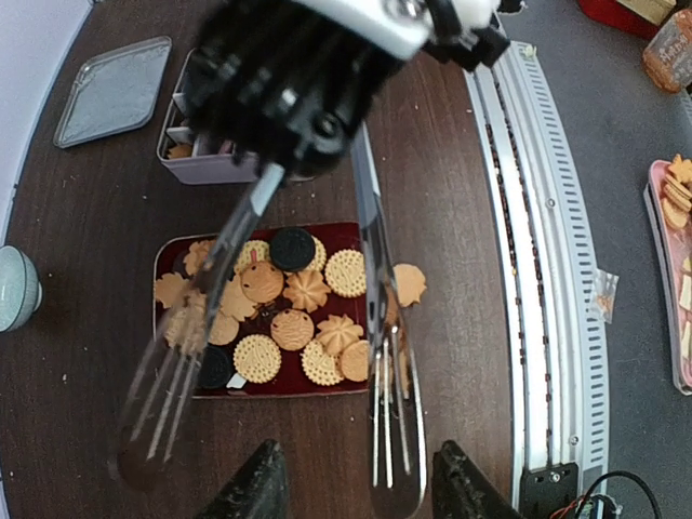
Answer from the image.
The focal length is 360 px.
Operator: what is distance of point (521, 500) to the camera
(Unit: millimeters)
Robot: 311 millimeters.
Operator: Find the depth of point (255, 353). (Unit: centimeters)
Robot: 33.9 centimeters.
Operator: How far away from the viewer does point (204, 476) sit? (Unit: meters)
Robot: 0.324 meters.
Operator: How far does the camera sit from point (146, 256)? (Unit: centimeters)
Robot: 37.7 centimeters.
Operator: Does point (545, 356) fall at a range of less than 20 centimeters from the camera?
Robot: No.
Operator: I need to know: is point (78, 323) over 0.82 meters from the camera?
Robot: No.
